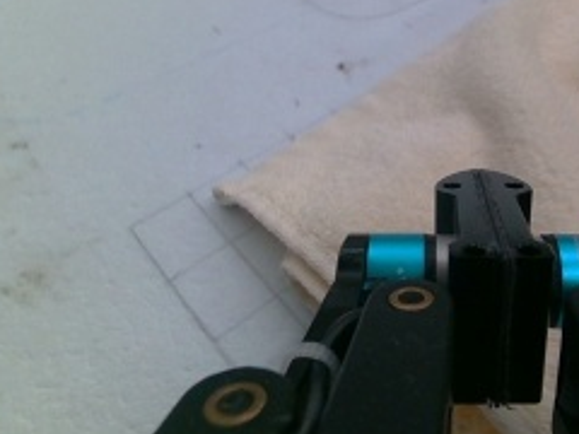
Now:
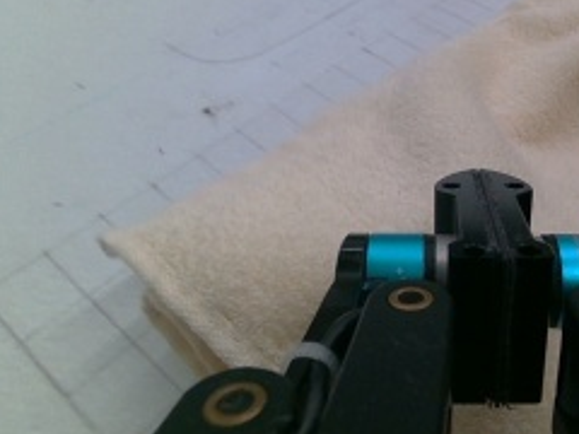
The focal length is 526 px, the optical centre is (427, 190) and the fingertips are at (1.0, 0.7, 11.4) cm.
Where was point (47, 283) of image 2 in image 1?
[191, 224]
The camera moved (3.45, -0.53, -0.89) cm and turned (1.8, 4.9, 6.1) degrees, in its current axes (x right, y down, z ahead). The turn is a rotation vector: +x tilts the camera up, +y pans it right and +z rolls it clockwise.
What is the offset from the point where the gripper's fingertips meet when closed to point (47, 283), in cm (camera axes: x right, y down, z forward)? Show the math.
Match in image 1: (191, 224)
Lens distortion: small
Without the rotation = (191, 224) rotated by (-1.8, -4.9, -6.1) degrees = (140, 271)
Parallax in x = 140 - 47 = 93 px
Pixels from centre = 140 - 427 = -287 px
Depth = (focal length · move right - pixels from centre · move ahead) / parallax = (526 · 3.45 - (-287) · (-0.89)) / 93 = (1814.7 - 255.43) / 93 = 1559.27 / 93 = 16.8 cm
Right of the camera ≈ -12.3 cm
Down from the camera ≈ 3.0 cm
From the fingertips = (right, down, depth) - fingertips = (-12.3, 3.0, 16.8) - (1.0, 0.7, 11.4) = (-13.3, 2.3, 5.4) cm
Between the fingers? no
